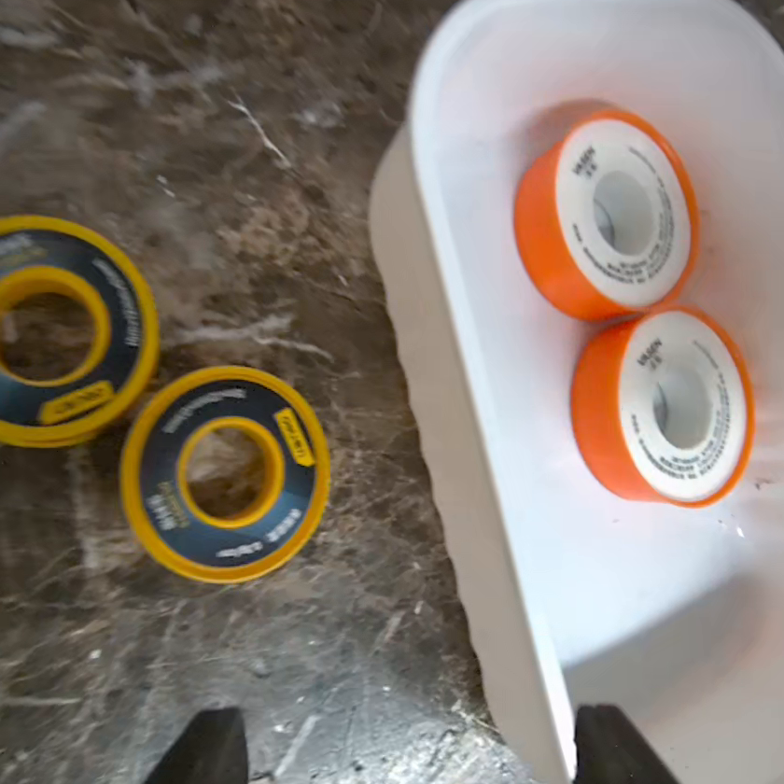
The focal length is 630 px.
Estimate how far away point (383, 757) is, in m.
0.203
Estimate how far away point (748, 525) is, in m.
0.251
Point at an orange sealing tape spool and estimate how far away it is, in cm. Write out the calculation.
Position in the image: (609, 204)
Edges: (570, 130), (642, 310)
Size in the image = √((642 − 570)² + (310 − 130)²) = 194 px
Actual size ≈ 6.6 cm
Depth = focal length × actual size ÷ size in the image = 630 × 6.6 ÷ 194 = 21.4 cm
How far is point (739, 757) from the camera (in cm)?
21.3
